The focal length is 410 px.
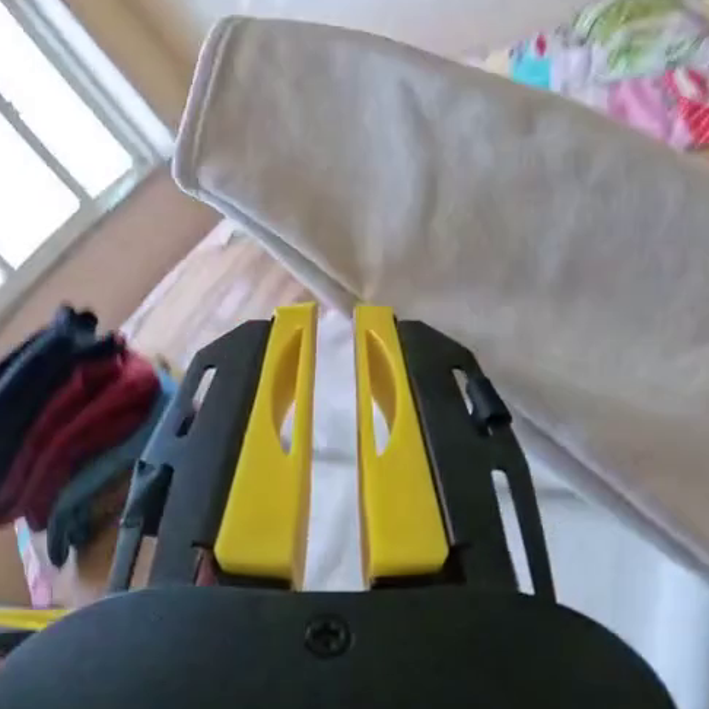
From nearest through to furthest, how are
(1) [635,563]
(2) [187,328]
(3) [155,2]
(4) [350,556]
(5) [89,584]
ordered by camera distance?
(1) [635,563] < (4) [350,556] < (5) [89,584] < (2) [187,328] < (3) [155,2]

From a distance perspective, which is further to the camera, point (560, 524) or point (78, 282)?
point (78, 282)

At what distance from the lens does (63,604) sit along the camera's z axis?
400 mm

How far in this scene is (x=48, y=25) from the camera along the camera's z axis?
3.577 feet

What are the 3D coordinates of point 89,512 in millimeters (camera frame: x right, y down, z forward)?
(-339, 214, 445)

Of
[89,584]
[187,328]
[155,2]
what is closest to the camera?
[89,584]

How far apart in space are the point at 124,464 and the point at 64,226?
1425 millimetres

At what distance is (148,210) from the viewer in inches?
56.58

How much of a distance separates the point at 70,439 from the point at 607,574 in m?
0.560

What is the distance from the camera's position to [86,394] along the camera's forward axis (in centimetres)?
46.5

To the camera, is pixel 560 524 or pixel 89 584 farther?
pixel 89 584

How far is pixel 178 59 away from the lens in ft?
4.620

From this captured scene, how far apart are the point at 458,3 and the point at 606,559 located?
1324 mm

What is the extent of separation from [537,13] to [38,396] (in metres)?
1.409

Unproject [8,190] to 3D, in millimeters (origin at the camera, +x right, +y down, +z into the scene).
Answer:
(-1405, -641, 1199)

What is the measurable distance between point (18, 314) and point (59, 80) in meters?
1.080

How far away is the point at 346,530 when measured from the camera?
0.308m

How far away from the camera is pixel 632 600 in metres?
0.182

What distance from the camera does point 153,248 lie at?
145.1cm

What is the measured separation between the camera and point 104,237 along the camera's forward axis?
4.378 ft

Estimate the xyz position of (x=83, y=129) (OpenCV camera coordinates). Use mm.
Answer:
(-1203, -988, 1394)

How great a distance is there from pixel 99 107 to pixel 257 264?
1.425 meters

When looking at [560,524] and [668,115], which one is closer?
[560,524]
